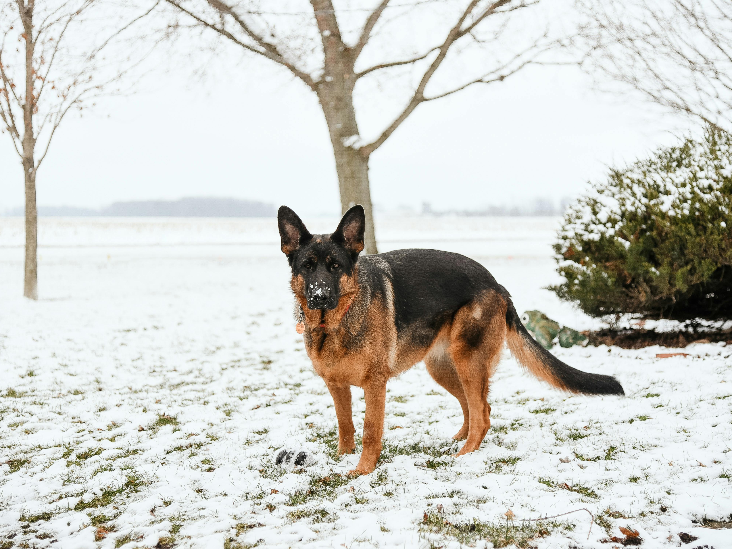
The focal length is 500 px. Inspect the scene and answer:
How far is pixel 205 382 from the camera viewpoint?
6.79m

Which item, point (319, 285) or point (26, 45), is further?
point (26, 45)

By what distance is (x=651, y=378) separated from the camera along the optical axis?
5.76 m

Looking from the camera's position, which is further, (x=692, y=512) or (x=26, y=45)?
(x=26, y=45)

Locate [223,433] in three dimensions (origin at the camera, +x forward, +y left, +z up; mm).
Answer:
(4881, 1379, -1534)

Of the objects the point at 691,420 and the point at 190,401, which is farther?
the point at 190,401

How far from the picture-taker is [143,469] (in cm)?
404

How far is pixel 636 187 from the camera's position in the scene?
24.2 feet

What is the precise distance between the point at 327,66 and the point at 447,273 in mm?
8381

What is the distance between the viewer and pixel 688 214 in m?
6.61

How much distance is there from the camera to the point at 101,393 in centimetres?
627

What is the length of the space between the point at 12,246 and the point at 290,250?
117 ft

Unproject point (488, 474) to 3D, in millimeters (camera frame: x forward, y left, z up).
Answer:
(3770, -913, -1492)

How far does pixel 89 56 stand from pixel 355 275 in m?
11.6

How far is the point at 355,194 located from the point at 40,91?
26.6 feet

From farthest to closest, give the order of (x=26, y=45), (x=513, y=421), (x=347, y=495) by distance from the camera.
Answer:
(x=26, y=45)
(x=513, y=421)
(x=347, y=495)

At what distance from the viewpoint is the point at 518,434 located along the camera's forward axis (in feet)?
15.0

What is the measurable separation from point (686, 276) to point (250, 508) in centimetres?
609

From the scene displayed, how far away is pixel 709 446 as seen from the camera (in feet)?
12.8

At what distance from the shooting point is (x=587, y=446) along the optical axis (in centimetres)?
416

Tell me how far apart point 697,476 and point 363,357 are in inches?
97.3

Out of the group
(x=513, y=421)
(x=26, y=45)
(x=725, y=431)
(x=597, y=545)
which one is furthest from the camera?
(x=26, y=45)

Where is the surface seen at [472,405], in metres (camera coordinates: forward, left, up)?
(4.33, -0.92, -1.12)
